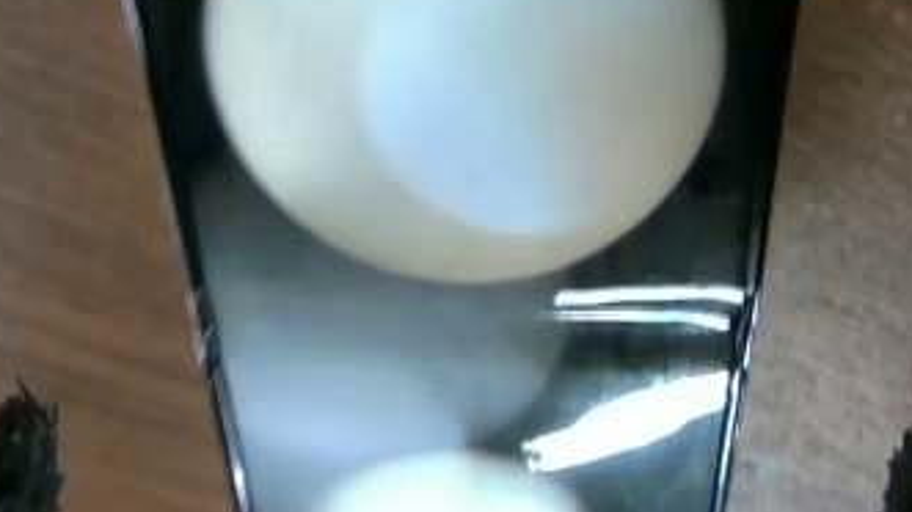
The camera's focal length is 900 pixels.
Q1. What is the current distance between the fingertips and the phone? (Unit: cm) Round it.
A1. Roughly 3cm

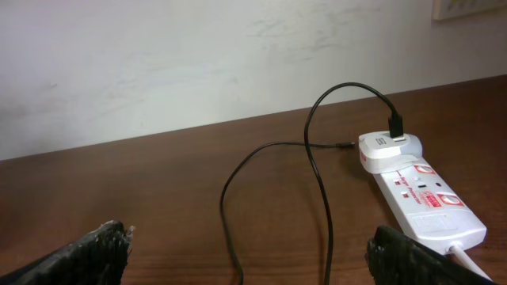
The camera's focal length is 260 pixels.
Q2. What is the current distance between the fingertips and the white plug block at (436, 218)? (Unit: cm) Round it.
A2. Roughly 24cm

